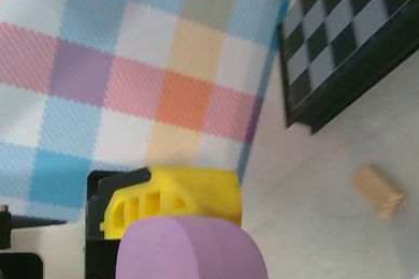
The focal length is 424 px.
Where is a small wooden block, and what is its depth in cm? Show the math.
Pixel: (378, 190)
Opposite edges: (365, 201), (390, 177)
Size in the image = √((390 − 365)² + (201 − 177)²) = 35 px
Real size ≈ 3.5 cm
Depth = focal length × real size / size in the image = 424 × 3.5 / 35 = 42.4 cm
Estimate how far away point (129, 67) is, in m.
0.689
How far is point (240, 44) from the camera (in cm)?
74.2
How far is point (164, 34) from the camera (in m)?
0.696
